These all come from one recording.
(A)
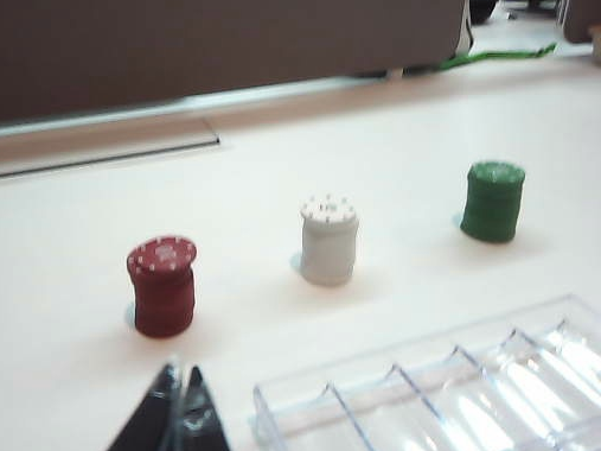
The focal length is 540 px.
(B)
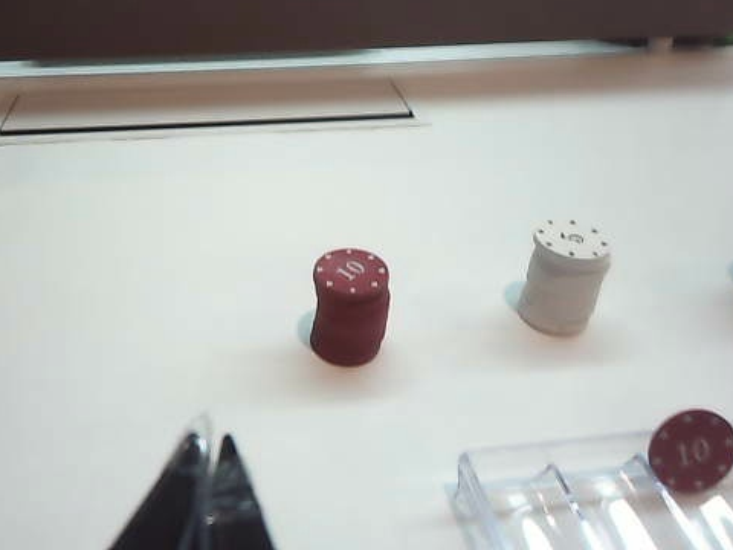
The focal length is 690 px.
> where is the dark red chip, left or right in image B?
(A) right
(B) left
A
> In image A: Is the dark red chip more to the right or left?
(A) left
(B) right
A
